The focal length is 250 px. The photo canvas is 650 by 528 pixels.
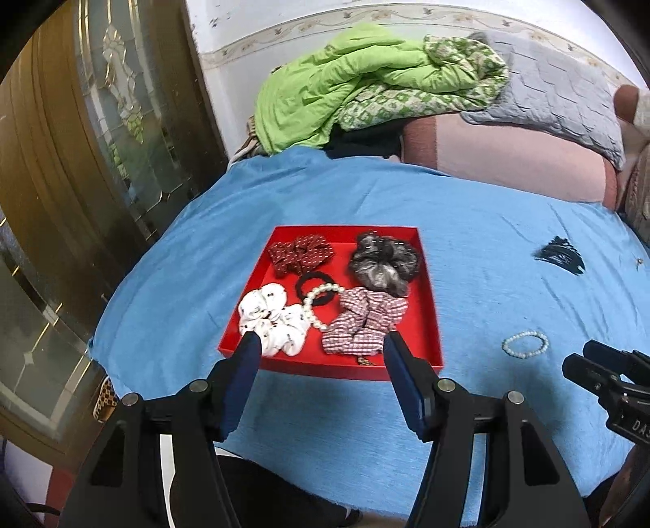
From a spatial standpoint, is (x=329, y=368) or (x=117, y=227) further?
(x=117, y=227)

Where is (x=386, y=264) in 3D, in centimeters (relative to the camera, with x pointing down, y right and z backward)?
(-1.0, 8.0, -31.0)

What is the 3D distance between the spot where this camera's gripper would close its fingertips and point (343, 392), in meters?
0.137

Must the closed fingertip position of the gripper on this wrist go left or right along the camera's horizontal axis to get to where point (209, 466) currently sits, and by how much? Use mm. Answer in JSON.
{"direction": "left", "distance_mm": 27}

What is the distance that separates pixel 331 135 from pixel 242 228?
446mm

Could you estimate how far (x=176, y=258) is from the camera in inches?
17.27

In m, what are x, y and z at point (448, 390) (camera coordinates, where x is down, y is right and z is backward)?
(0.039, 0.042, -0.069)

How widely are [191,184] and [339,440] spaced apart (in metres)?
1.103

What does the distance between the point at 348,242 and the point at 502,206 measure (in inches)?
15.10

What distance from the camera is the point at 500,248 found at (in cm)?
35.4

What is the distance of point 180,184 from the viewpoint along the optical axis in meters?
0.893

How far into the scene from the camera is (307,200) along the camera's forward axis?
52.3 centimetres

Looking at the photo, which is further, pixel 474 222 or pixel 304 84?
pixel 304 84

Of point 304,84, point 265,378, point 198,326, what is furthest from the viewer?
point 304,84

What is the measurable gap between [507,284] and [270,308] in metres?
0.338

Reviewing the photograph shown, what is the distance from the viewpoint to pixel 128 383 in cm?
27.5

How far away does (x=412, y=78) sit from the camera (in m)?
0.505

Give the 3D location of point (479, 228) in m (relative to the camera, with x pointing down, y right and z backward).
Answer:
(-0.082, 0.295, -0.401)

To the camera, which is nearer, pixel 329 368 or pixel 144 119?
pixel 329 368

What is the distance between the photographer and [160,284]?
0.390m

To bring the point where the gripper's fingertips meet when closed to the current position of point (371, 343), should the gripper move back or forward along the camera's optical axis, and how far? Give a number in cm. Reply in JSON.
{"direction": "forward", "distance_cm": 10.4}

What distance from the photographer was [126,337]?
31.4cm

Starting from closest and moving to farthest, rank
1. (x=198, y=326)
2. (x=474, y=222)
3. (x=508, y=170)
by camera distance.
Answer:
(x=198, y=326) → (x=474, y=222) → (x=508, y=170)

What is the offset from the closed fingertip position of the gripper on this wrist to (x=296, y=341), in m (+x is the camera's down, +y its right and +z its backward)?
(0.040, -0.029, -0.131)

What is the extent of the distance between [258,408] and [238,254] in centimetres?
27.2

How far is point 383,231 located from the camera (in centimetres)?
37.8

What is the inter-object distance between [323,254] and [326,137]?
0.526 meters
